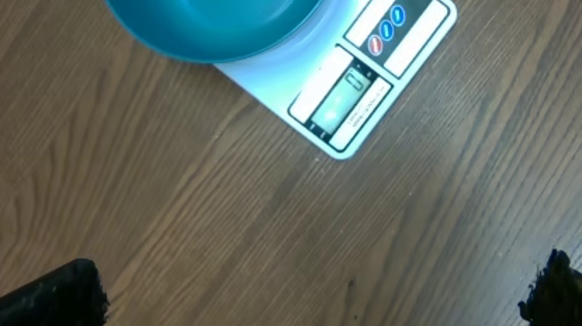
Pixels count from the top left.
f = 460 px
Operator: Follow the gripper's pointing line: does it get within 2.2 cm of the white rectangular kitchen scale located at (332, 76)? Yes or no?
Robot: No.
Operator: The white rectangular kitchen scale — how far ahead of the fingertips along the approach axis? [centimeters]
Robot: Approx. 26.7 cm.
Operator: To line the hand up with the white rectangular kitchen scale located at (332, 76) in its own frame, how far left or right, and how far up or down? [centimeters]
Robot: Right: 0.5 cm and down: 5.1 cm.
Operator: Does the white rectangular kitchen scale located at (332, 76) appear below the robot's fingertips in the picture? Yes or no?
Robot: No.
